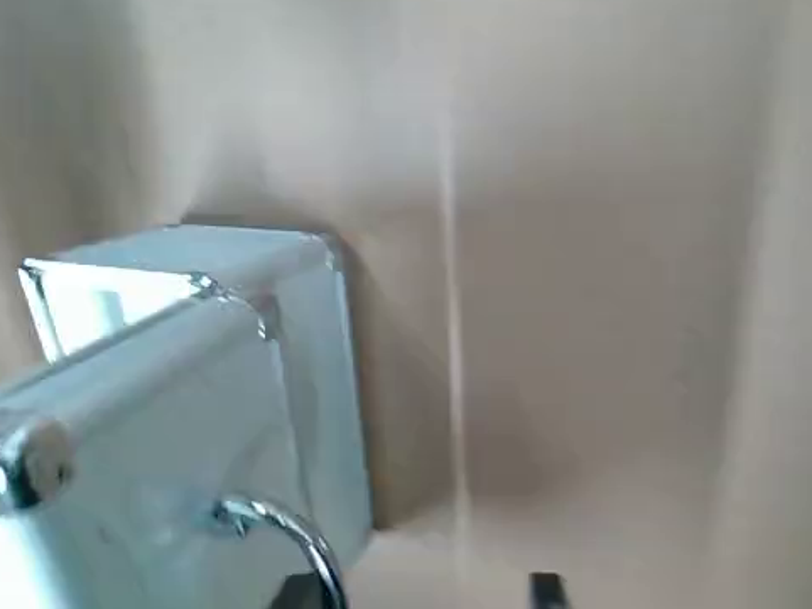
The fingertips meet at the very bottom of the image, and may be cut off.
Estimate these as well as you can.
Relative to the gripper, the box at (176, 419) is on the left.
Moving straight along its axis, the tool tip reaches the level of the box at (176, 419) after 12 centimetres.
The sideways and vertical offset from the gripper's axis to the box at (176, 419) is 11 centimetres left and 2 centimetres up.
